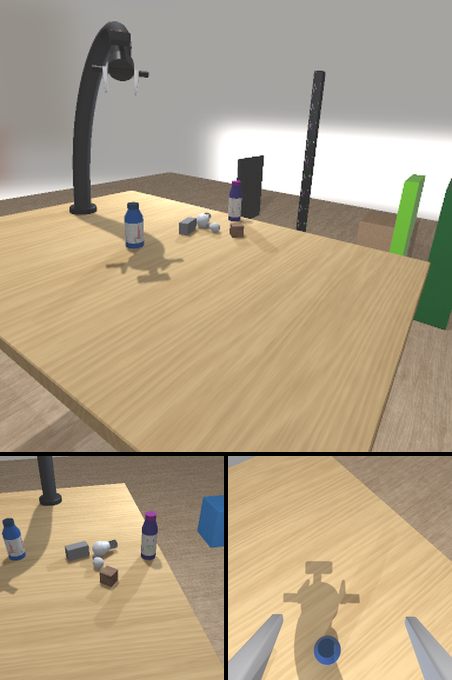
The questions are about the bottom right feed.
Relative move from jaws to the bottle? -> left by 2.7cm / down by 19.3cm / forward by 18.7cm
